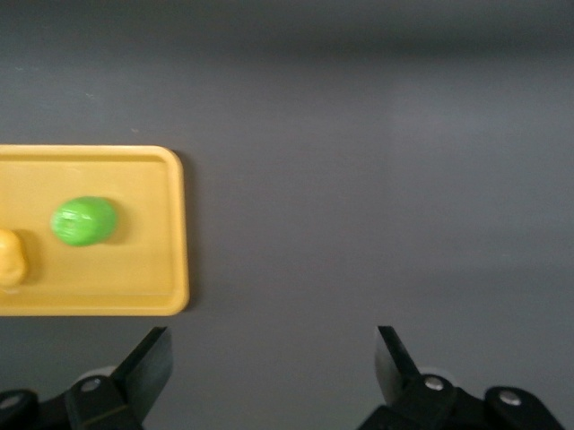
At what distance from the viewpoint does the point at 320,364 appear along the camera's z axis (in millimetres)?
600

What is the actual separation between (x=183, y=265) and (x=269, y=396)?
0.927ft

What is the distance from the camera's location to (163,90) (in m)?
0.520

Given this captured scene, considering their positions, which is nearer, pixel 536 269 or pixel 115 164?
pixel 115 164

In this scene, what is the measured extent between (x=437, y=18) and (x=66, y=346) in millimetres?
796

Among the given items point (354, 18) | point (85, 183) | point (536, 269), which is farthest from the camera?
point (536, 269)

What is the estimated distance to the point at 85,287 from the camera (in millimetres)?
569

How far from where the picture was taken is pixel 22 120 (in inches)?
20.61

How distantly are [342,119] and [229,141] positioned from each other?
0.176m

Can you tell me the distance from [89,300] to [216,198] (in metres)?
0.271

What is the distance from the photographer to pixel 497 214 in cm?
56.0

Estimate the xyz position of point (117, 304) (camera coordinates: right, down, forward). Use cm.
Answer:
(-27.9, 14.2, 55.8)

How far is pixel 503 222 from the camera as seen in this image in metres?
0.563

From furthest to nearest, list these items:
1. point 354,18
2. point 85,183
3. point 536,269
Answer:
point 536,269 → point 85,183 → point 354,18

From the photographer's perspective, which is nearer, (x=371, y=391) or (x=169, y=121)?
(x=169, y=121)

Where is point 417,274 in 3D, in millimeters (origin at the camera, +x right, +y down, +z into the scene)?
(213, 97, 575)

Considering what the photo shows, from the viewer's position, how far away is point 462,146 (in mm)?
541

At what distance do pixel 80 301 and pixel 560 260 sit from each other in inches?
31.48

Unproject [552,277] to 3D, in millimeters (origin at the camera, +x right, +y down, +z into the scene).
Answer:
(444, 103, 581)

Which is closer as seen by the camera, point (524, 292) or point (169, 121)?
point (169, 121)

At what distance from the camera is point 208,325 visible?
58.4cm

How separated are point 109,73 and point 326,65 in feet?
1.065

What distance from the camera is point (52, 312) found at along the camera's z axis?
554 mm
